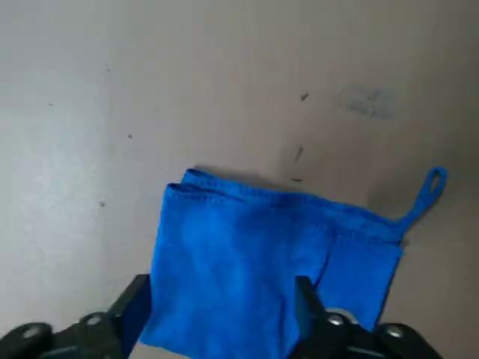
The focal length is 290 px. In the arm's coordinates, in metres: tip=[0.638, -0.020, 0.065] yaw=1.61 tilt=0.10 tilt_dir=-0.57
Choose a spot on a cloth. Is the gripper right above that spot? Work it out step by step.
Cloth: pixel (235, 242)
Where the gripper would land: (232, 246)
Error right in the picture ≈ 0.002 m
Error up in the picture ≈ 0.003 m
Picture right, in the arm's axes = (cos(yaw), sin(yaw)) = (cos(1.61), sin(1.61)) = (-0.039, 0.999)
Picture up, in the arm's axes = (-sin(yaw), cos(yaw)) = (-0.999, -0.039)
Move = error right × picture right + error up × picture up = 0.002 × (-0.039, 0.999) + 0.003 × (-0.999, -0.039) = (-0.003, 0.002) m
Target = tip + move = (0.638, -0.020) + (-0.003, 0.002) = (0.635, -0.018) m
Length of the move = √((-0.003)² + 0.002²) = 0.004 m
Lined up (within 0.02 m)? 0.004 < 0.02, so yes
